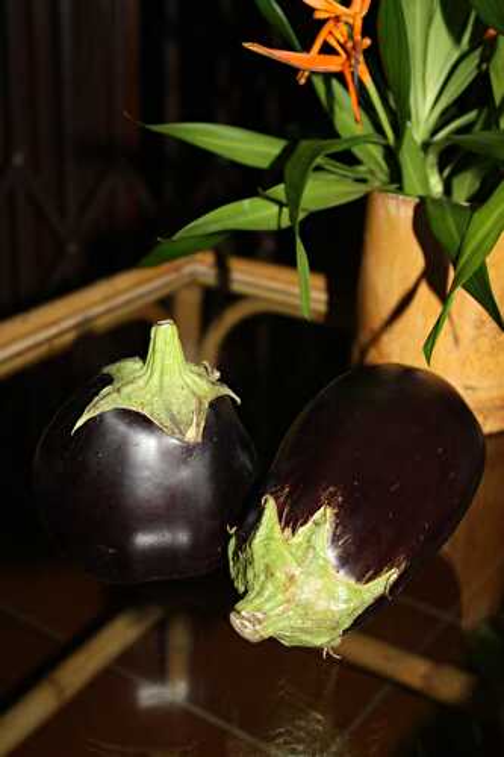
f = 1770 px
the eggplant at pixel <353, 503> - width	3.6 in
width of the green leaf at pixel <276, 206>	1.0 in
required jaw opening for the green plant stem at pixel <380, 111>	0.2 in
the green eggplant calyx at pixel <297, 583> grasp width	2.9 in
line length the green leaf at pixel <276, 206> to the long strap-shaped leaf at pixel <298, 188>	4.4 in
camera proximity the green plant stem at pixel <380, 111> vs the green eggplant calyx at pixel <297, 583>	the green eggplant calyx
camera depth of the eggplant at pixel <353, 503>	34.9 in
